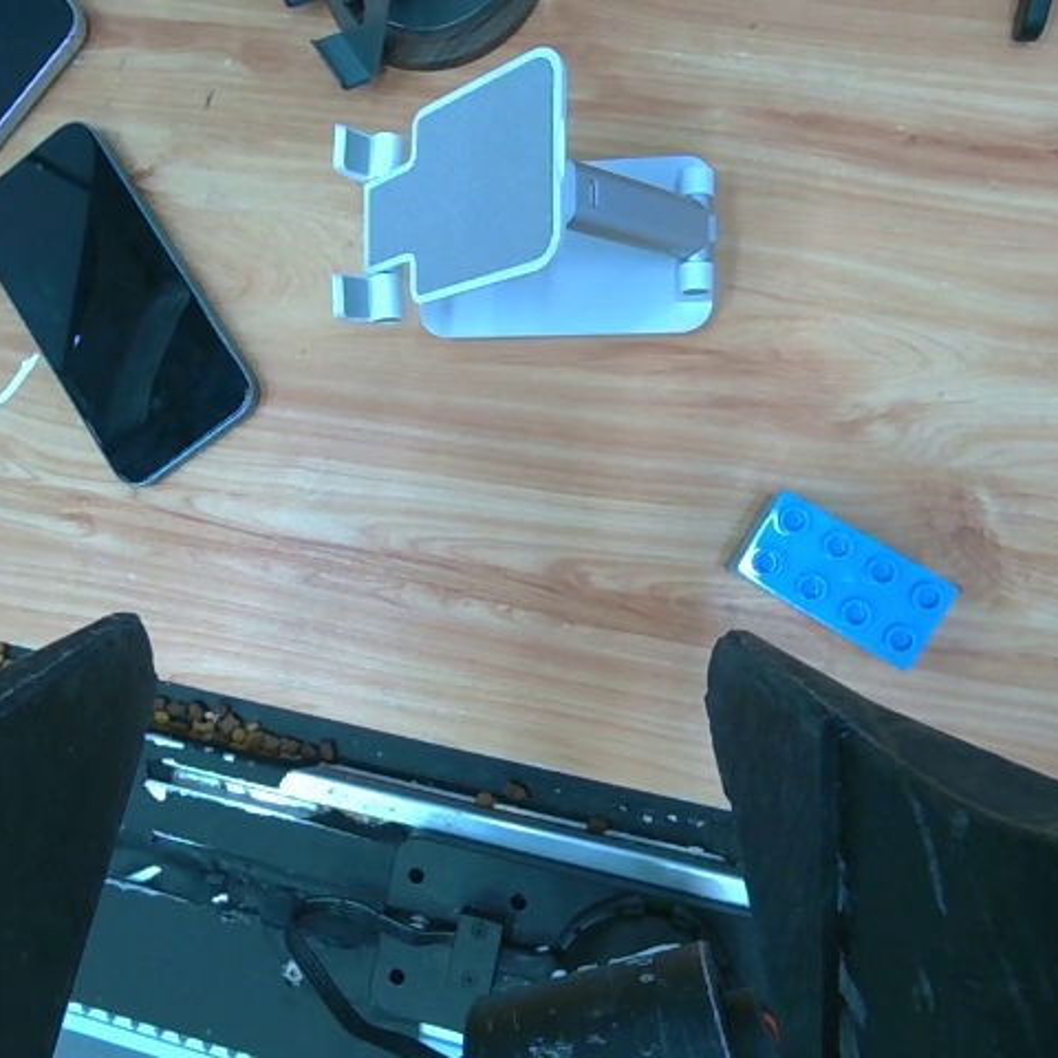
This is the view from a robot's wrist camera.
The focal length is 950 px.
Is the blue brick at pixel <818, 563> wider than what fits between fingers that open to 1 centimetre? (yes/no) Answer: yes
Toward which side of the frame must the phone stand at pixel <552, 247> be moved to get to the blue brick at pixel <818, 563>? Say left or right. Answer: right
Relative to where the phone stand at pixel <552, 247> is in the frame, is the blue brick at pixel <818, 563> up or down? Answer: down
